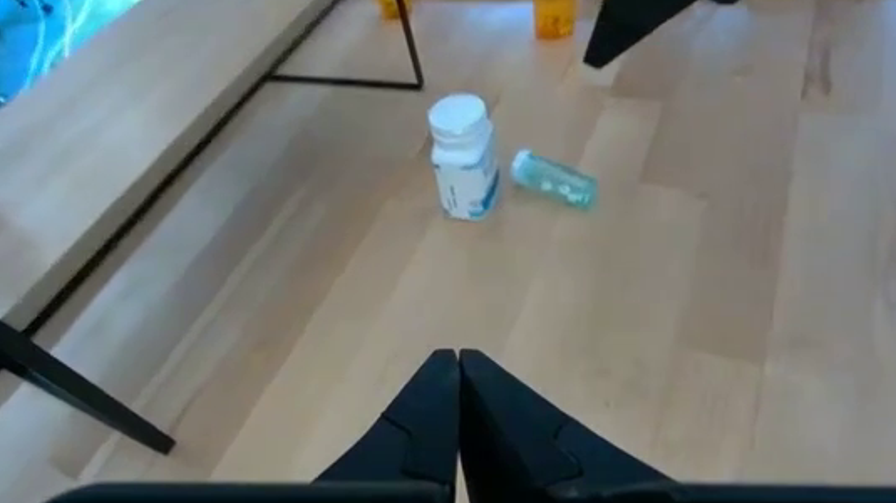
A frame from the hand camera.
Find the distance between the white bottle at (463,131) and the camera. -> The camera is 35.9 centimetres from the white bottle at (463,131).
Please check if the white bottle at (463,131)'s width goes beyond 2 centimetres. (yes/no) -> yes
